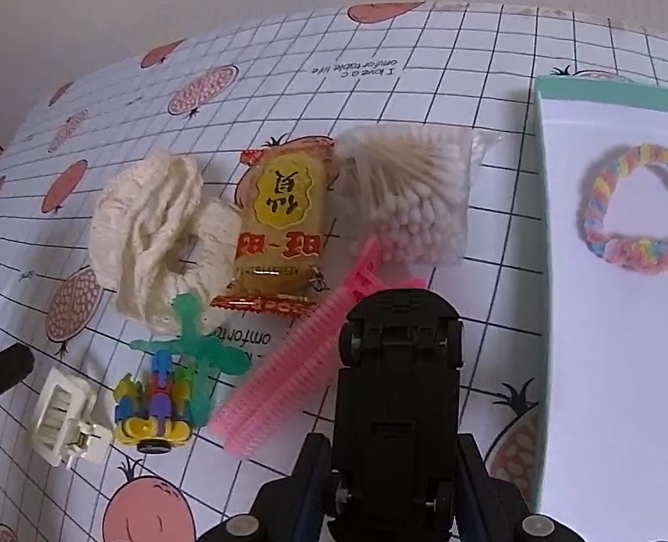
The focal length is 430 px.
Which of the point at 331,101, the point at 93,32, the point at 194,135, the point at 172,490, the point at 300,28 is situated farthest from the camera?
the point at 93,32

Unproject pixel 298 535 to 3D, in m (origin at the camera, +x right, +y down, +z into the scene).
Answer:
(-0.008, 0.050, 0.071)

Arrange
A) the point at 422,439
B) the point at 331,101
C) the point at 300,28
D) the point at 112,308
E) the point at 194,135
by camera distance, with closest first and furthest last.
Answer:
the point at 422,439
the point at 112,308
the point at 331,101
the point at 194,135
the point at 300,28

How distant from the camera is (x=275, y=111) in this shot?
297 mm

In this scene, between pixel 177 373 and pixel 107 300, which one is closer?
pixel 177 373

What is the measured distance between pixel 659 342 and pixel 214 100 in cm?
35.7

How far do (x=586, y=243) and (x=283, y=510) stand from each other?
0.546 ft

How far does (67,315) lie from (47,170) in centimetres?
27.0

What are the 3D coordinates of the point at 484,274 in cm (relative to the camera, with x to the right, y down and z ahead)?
(6.7, 0.0, 18.2)

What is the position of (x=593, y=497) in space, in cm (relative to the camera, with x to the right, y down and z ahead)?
(9.5, 8.2, 12.0)

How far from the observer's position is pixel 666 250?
13.7cm

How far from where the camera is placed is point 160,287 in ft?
0.674

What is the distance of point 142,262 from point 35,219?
0.293 meters

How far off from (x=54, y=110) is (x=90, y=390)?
58.2cm

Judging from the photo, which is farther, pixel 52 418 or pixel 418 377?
pixel 52 418

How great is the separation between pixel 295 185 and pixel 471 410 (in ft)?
0.439

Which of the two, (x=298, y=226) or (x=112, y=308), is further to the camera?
(x=112, y=308)

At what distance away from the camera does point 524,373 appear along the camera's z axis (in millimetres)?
156

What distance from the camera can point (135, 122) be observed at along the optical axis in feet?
1.249

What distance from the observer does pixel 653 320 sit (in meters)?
0.142

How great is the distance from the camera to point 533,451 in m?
0.140

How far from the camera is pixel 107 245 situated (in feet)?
0.732

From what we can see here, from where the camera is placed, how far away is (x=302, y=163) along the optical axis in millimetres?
219
